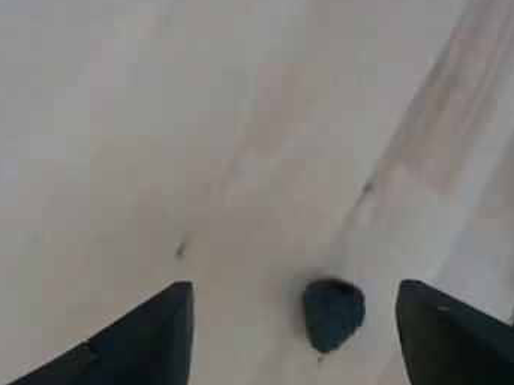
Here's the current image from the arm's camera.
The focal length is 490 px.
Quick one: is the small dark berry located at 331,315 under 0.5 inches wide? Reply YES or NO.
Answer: NO
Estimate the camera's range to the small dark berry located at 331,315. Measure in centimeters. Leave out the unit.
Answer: 18.1
